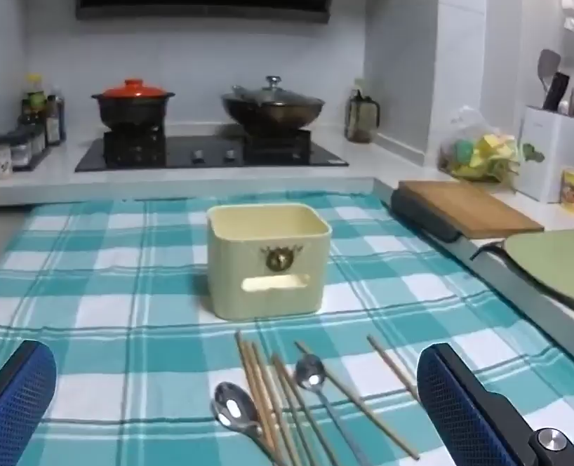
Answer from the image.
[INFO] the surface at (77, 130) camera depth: 140cm
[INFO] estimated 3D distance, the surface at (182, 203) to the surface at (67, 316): 49cm
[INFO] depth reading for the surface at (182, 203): 100cm
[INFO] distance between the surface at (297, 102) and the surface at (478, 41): 61cm
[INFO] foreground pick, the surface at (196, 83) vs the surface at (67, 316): the surface at (67, 316)
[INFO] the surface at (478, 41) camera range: 116cm
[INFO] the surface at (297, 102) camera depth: 122cm
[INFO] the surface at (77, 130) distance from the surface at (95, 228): 76cm
